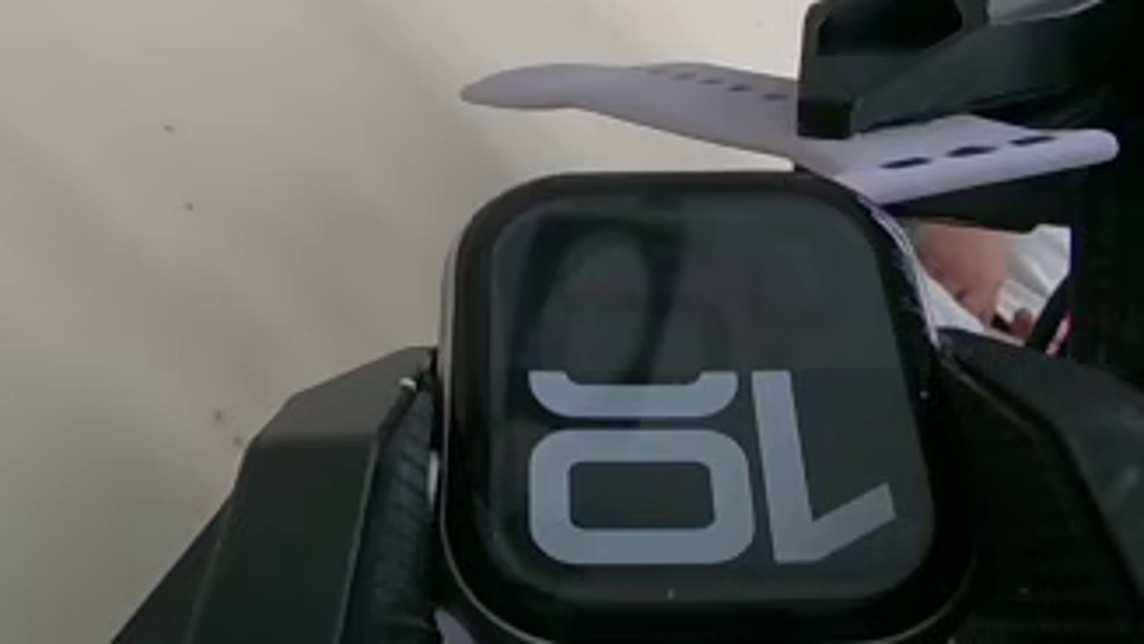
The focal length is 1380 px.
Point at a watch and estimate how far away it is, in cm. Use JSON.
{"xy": [697, 432], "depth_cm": 9.0}
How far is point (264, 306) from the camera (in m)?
0.221
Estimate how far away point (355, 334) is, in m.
0.234
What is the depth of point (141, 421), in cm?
18.9
